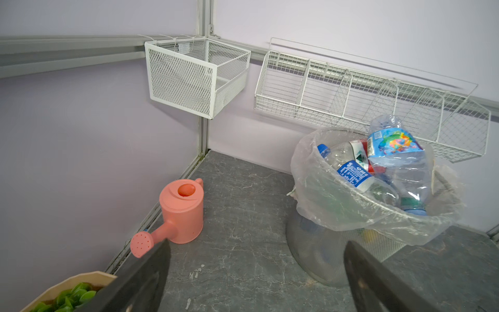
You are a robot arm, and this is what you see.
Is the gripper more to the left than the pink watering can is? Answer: No.
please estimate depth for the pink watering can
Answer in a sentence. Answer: That's 39.6 centimeters.
